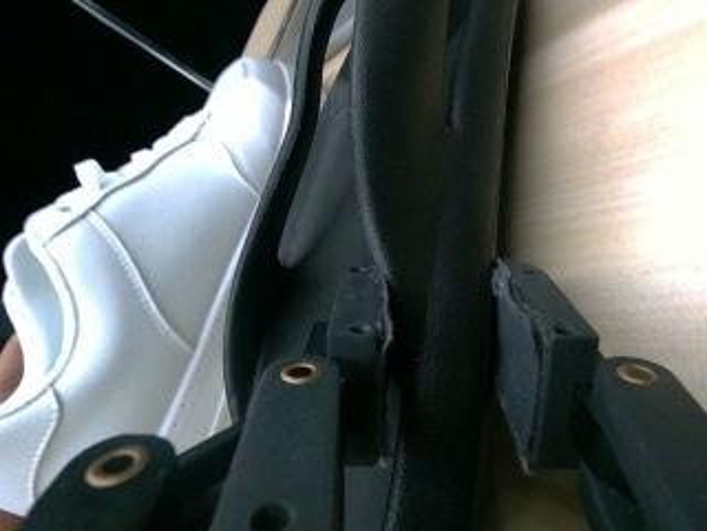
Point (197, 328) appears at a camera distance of 207 mm.
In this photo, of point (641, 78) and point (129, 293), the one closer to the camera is point (641, 78).
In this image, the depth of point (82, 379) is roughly 182 mm.
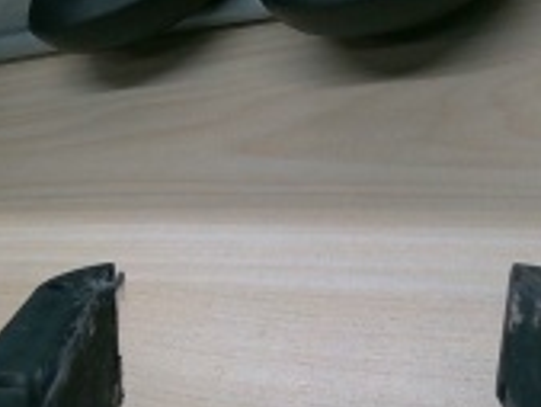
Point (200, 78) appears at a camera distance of 256 mm.
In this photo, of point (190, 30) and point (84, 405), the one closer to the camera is point (84, 405).
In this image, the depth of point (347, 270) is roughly 169 mm.
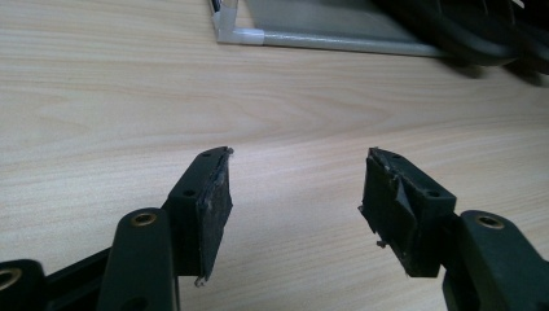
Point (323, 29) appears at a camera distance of 250 mm.
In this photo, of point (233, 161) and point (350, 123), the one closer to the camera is point (233, 161).
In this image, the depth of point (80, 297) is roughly 57 mm.
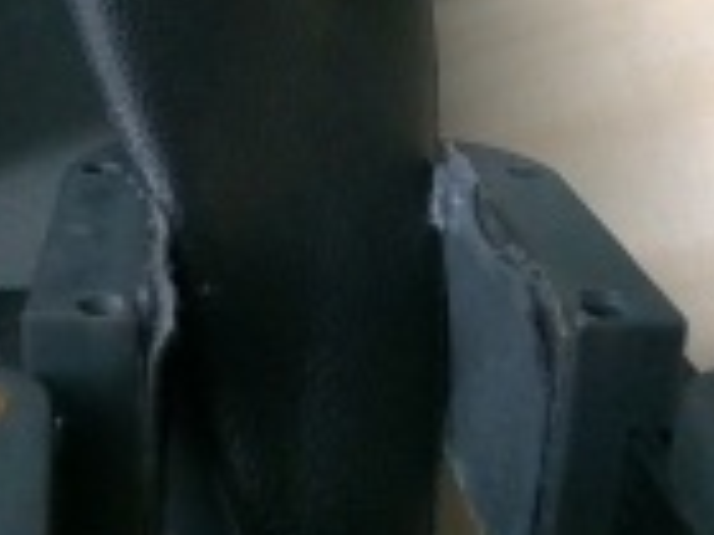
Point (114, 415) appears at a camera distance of 71 mm.
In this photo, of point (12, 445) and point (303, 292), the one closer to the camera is point (12, 445).
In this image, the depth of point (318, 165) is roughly 91 mm.
